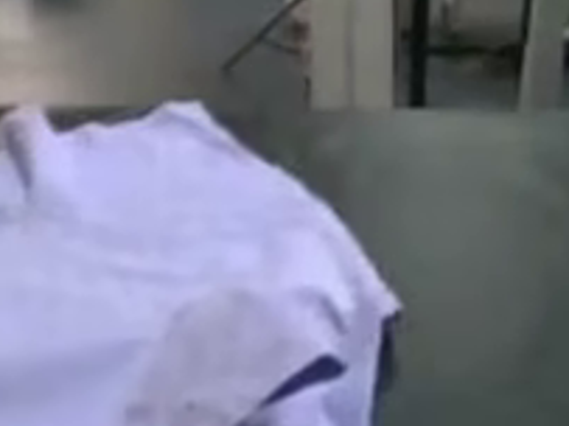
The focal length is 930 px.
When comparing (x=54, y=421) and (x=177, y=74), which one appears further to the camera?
(x=177, y=74)

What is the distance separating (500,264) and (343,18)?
90.3 cm

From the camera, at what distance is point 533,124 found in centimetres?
57.9

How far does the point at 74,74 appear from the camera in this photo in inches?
139.79

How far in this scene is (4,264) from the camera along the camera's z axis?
1.373 ft

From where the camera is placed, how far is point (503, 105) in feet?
9.920

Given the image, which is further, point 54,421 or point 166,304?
point 166,304

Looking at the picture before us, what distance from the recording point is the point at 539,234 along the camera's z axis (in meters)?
0.445

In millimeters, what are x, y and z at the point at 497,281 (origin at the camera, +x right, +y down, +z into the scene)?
(94, 31, 404)

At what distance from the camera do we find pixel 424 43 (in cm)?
235.0

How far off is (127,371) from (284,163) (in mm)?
221

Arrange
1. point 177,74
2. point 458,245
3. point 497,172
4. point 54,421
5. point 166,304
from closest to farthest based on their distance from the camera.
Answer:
point 54,421 < point 166,304 < point 458,245 < point 497,172 < point 177,74

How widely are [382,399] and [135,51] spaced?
3.581 metres

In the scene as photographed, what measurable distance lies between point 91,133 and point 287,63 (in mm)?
3044

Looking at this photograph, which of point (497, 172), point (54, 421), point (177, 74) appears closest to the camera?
point (54, 421)

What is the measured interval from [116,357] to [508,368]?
14.8cm

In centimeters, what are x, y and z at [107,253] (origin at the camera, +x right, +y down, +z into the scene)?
(-8.1, 1.9, 42.9)

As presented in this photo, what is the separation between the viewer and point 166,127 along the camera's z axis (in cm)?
57.1

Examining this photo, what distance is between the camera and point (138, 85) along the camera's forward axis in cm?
342.5

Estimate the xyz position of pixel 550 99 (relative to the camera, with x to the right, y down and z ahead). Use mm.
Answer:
(422, -177, 1484)

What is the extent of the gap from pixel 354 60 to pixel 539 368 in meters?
0.983

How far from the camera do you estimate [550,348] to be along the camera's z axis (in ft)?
1.171

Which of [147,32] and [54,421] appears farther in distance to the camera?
[147,32]
